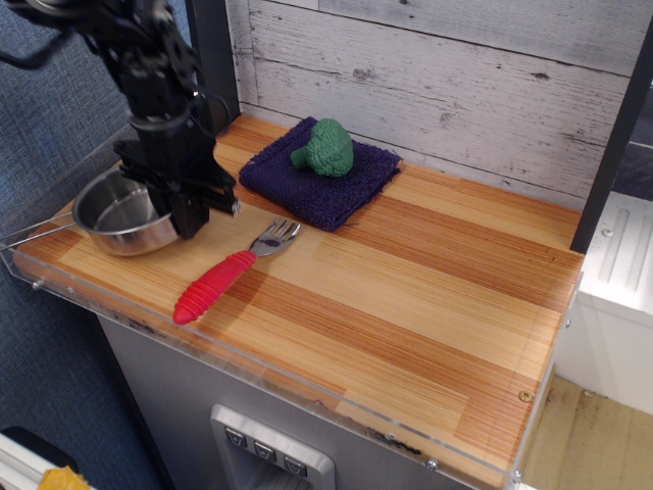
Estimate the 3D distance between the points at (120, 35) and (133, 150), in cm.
12.7
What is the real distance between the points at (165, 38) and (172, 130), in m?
0.067
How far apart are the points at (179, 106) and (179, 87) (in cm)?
2.0
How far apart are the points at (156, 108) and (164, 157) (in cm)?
3.8
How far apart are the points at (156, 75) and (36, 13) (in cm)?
8.2
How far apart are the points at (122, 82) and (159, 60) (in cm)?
2.6
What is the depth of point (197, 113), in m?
0.423
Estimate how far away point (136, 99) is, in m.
0.389
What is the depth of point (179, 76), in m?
0.380
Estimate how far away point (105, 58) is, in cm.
37.0
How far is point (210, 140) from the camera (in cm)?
44.8
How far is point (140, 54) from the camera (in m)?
0.388
